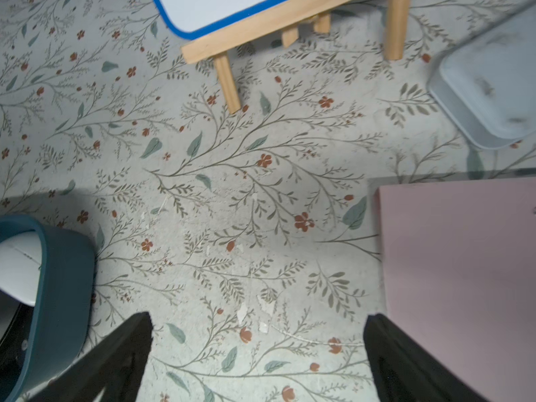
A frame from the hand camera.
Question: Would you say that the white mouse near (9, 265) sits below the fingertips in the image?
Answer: No.

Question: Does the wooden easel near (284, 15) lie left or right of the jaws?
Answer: That's right.

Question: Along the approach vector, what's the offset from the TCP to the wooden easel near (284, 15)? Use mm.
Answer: Around 164 mm to go.

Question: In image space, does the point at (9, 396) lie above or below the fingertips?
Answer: The point at (9, 396) appears below the fingertips in the picture.

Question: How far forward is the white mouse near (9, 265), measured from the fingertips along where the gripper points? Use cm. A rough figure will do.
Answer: It's 11 cm.

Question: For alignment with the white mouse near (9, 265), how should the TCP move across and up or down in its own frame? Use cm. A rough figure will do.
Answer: Shift 26 cm left and 7 cm down.

